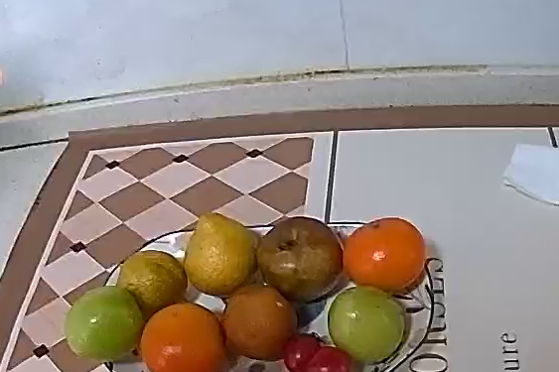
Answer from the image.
Scanning this image right to left, as in Arabic, would you reach the patterned oval plate located at 414,333 after or before the centre?
Before
To centre the patterned oval plate located at 414,333 in a zoomed-in view, which direction should the view window pan, right or left?
Right
